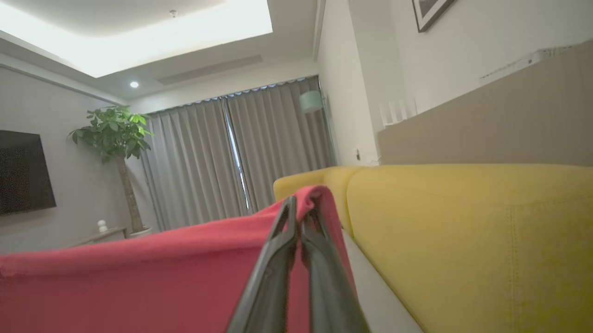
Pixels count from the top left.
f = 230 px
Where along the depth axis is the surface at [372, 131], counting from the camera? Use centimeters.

160 cm

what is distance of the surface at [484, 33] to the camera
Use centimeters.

86 cm

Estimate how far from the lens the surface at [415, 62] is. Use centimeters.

138 cm

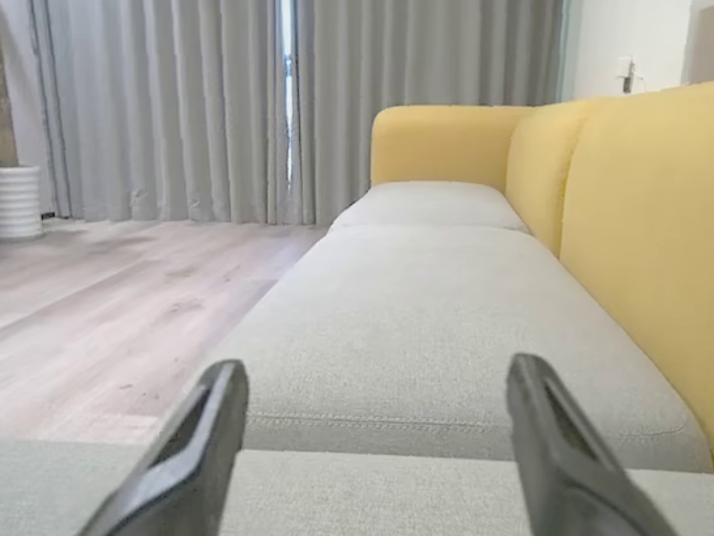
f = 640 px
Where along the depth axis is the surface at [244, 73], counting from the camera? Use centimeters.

369 cm

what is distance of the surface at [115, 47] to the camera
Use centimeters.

375 cm

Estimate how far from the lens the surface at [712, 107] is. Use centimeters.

81 cm

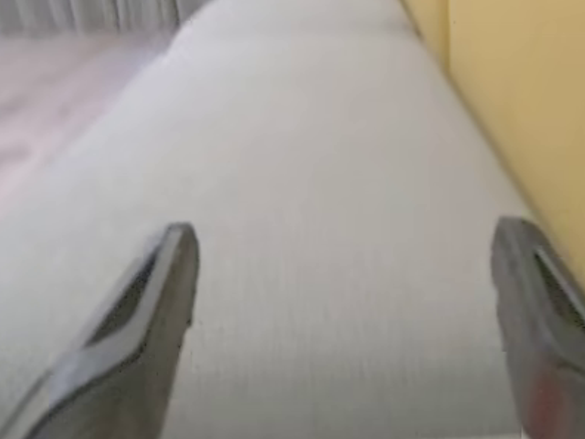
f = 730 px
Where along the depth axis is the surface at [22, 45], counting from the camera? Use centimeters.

334 cm

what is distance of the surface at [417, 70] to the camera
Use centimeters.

114 cm

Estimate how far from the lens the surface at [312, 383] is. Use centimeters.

50 cm

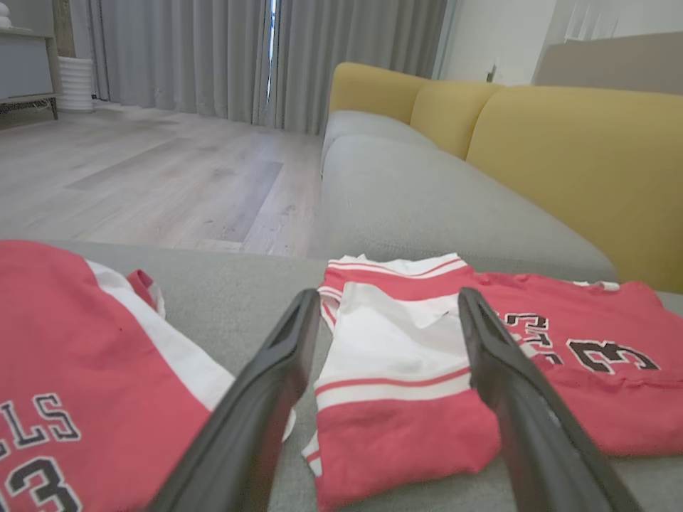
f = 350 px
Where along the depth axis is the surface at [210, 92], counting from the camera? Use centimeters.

331 cm

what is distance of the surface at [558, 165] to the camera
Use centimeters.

91 cm

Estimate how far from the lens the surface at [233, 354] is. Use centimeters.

23 cm

